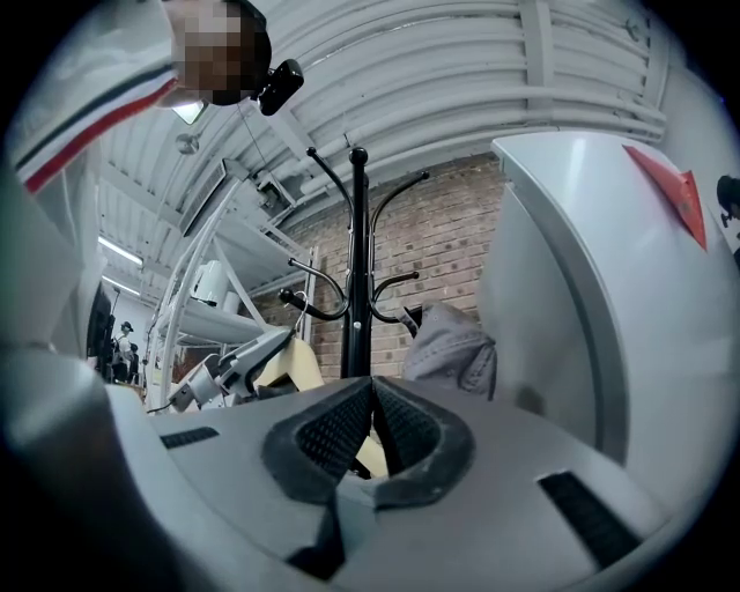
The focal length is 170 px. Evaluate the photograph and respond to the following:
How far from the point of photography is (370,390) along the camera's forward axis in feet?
0.325

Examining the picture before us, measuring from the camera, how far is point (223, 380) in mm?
140

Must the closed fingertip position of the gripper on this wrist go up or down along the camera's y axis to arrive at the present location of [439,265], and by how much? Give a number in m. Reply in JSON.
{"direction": "up", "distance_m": 0.190}

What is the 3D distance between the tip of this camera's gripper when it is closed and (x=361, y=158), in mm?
221

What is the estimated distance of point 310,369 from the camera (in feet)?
0.592

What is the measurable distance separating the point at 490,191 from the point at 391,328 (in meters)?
0.991

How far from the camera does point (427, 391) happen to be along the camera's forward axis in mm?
85

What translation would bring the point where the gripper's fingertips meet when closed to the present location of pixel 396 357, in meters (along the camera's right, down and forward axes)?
(0.111, 0.231, 0.633)

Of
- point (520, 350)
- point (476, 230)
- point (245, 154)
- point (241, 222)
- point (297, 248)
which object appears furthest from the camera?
point (245, 154)

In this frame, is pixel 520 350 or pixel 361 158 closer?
pixel 361 158

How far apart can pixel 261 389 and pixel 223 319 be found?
0.606 metres

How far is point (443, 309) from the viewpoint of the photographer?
0.734 ft

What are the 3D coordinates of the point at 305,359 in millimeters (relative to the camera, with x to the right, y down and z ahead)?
(-77, 76, 187)

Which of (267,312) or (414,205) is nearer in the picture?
(414,205)

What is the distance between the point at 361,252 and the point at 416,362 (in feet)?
0.619

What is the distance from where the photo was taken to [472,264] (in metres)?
0.750

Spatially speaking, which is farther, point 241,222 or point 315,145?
point 315,145

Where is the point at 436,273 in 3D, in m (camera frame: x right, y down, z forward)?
(0.307, -0.096, 0.805)

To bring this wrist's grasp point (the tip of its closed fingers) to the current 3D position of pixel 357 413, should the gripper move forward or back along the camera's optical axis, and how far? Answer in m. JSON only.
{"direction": "back", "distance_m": 0.020}

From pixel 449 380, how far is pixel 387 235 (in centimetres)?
94.9

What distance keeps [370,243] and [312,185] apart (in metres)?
1.173

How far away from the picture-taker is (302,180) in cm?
126.3

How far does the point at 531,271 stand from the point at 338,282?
37.47 inches

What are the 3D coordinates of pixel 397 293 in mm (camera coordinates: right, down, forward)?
(121, -2, 852)

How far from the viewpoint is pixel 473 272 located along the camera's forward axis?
0.735 metres

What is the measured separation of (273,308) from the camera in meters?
1.234

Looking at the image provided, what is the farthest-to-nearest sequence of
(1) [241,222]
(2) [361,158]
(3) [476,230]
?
1. (3) [476,230]
2. (1) [241,222]
3. (2) [361,158]
